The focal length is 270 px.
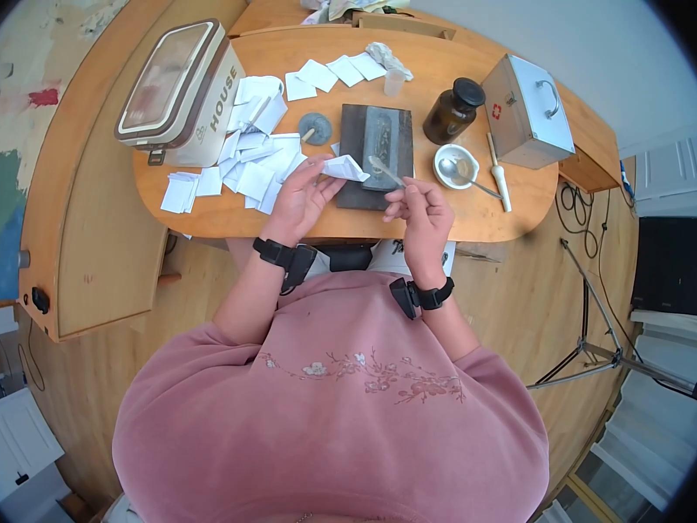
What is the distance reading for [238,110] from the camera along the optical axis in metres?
0.484

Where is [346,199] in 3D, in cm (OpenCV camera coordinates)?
(-0.3, -11.5, 49.0)

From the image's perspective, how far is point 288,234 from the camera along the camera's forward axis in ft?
1.374

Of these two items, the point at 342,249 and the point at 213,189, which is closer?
the point at 213,189

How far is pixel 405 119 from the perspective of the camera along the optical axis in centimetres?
48.8

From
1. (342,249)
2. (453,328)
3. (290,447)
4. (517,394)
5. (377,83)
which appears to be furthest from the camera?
(342,249)

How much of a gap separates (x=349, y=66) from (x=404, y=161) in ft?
0.929

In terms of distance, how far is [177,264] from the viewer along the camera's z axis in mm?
1147

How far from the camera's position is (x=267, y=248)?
41.5 cm

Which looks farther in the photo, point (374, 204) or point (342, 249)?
point (342, 249)

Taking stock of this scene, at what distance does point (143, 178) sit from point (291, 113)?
0.401 m

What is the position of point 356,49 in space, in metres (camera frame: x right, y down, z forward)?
(0.029, -0.530, 0.513)

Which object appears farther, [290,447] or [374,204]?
[374,204]

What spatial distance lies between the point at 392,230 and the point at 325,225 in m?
0.140

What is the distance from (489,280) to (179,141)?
1316 mm

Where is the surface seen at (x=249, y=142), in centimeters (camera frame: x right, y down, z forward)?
(-20.0, -24.7, 48.5)

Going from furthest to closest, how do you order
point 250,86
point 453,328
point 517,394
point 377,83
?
point 377,83
point 250,86
point 453,328
point 517,394

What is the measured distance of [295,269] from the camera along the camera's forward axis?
431mm

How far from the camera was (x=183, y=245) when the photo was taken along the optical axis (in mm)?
1138

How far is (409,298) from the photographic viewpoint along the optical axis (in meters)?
0.424

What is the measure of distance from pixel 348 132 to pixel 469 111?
9.59 inches

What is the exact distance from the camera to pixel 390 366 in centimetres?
30.4

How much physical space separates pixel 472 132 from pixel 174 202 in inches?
27.95
